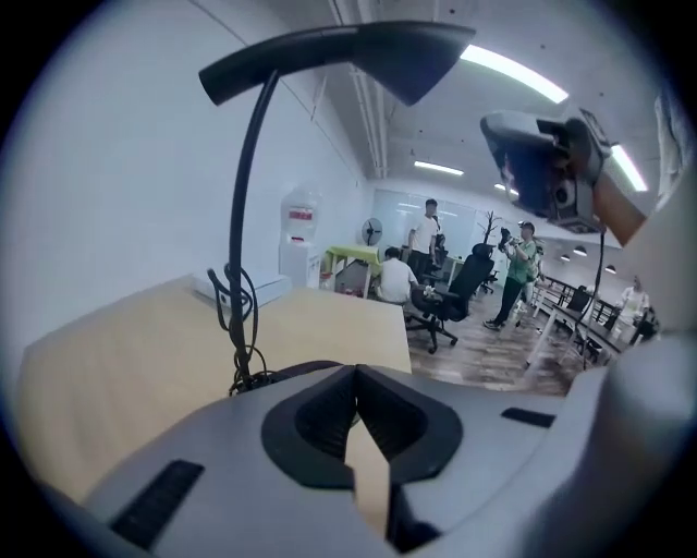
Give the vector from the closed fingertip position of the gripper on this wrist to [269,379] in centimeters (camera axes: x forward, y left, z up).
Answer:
(12.5, 14.4, -11.2)

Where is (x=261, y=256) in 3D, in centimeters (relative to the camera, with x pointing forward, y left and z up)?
(118.2, 69.0, 19.4)

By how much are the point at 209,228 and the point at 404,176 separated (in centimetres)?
496.9

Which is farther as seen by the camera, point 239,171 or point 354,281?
point 354,281

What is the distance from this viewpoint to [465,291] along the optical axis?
55.68 inches

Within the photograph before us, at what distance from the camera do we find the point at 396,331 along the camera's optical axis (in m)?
0.485

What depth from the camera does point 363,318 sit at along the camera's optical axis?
0.534 m

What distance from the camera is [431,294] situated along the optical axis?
1576 mm

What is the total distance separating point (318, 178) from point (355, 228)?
248.0 cm

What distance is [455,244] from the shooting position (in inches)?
168.27

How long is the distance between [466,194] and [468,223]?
85.9 centimetres

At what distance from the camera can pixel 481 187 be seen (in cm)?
360.9

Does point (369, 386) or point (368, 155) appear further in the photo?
point (368, 155)

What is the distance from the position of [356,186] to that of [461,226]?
3175 millimetres

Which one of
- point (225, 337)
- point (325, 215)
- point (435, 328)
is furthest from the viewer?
point (325, 215)

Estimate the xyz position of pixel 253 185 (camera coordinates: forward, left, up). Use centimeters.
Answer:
(91.4, 65.0, 64.0)

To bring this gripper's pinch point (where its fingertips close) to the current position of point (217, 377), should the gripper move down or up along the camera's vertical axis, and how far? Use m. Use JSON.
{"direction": "down", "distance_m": 0.129}

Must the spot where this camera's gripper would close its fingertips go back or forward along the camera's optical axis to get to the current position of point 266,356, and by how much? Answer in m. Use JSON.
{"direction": "forward", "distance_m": 0.208}

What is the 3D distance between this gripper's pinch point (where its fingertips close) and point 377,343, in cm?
33.6

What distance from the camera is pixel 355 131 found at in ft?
8.307

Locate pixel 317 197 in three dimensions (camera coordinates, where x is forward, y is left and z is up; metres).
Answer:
(1.317, 0.286, 0.725)

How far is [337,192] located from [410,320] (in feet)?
7.242

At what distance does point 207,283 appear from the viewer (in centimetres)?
45.9

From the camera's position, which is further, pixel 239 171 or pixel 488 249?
pixel 488 249

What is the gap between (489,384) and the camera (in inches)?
42.05

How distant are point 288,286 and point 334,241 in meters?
2.279

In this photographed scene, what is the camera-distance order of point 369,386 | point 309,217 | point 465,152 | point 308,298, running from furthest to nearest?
point 465,152 > point 309,217 > point 308,298 > point 369,386
